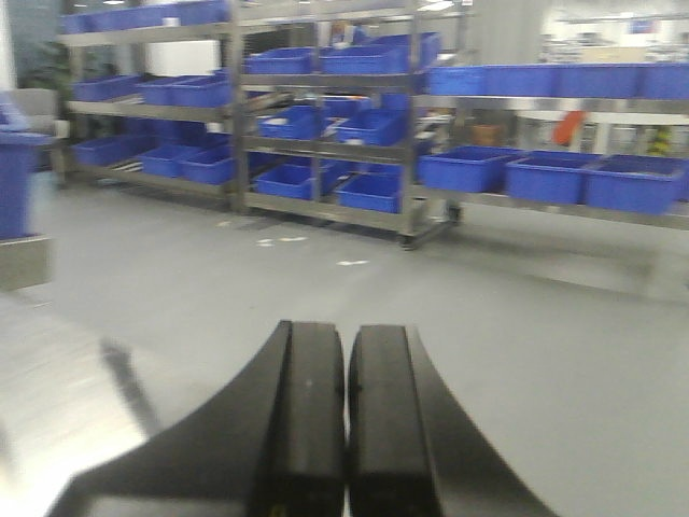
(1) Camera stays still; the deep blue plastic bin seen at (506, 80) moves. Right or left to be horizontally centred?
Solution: left
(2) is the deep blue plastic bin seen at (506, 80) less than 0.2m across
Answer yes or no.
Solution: yes
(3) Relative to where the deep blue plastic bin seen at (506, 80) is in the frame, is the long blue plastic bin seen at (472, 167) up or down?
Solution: down
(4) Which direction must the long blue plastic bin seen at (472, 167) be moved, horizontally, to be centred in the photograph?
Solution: left
